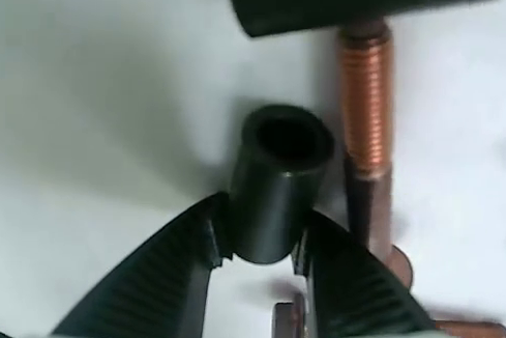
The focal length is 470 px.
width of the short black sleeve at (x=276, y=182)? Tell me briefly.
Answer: roughly 19 mm
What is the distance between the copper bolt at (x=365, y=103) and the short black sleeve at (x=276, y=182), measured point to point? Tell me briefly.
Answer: Straight line: 25 mm.
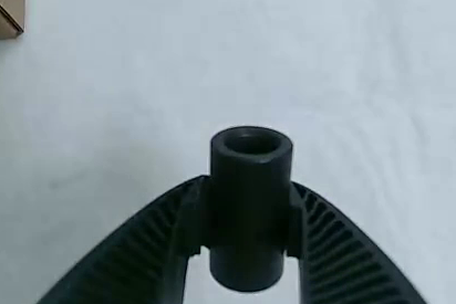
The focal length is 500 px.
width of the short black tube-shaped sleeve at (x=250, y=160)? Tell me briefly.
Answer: roughly 20 mm
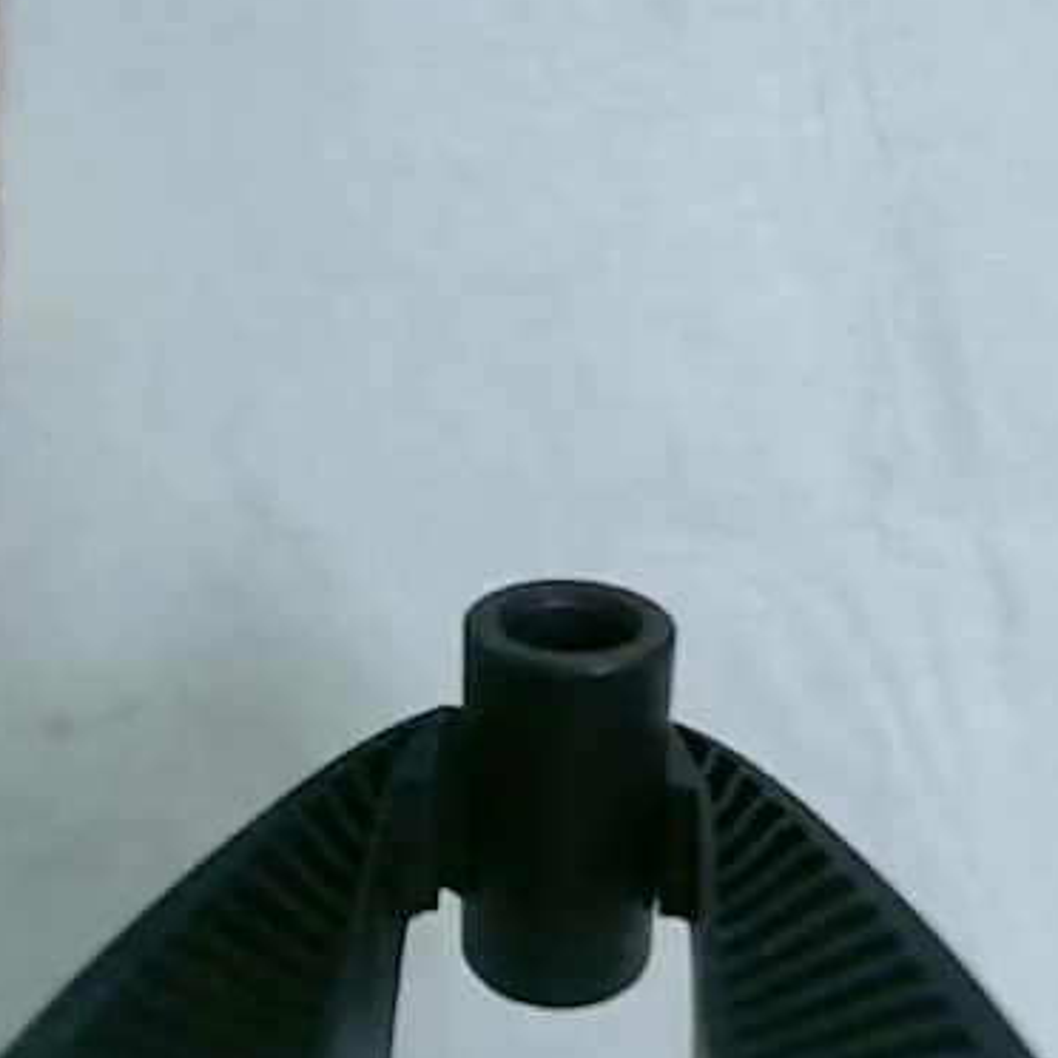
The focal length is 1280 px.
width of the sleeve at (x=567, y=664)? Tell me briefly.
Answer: roughly 21 mm
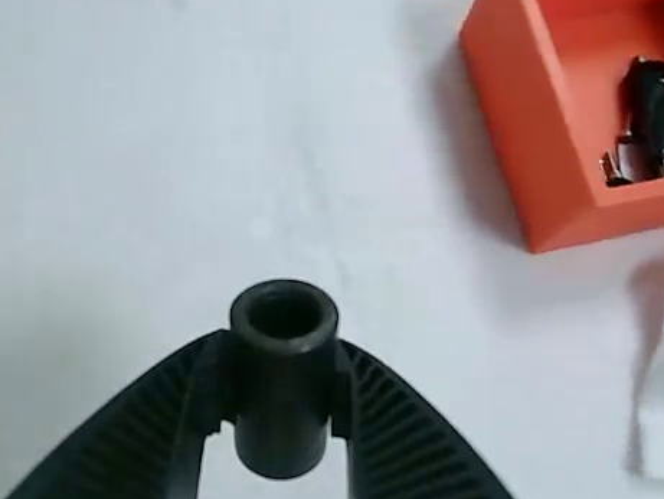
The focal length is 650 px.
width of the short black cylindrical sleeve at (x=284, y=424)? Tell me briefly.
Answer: roughly 20 mm
